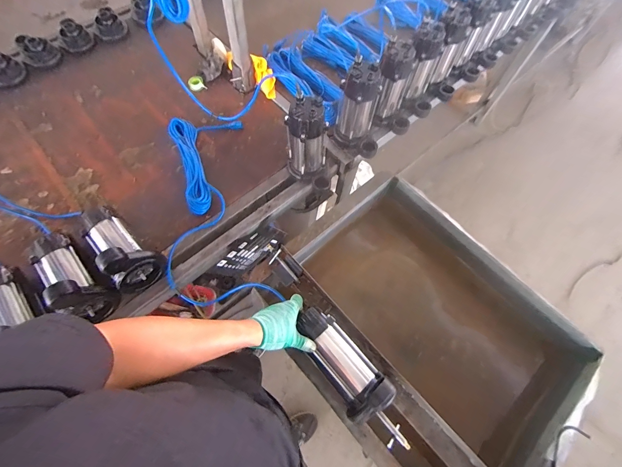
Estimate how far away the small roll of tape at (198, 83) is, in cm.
105.3
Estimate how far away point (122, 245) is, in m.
0.646
